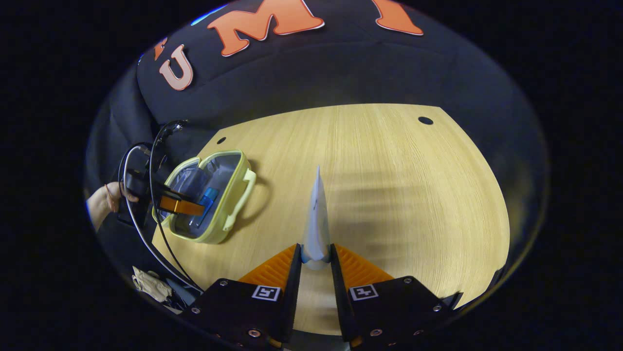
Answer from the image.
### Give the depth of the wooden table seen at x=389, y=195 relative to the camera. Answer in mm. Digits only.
280

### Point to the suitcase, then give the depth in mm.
x=233, y=195, 315 mm

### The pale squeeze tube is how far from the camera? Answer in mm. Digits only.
139

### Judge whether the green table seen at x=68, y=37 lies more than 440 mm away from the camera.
No green table in view.

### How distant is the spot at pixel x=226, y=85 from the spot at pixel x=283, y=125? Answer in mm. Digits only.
328

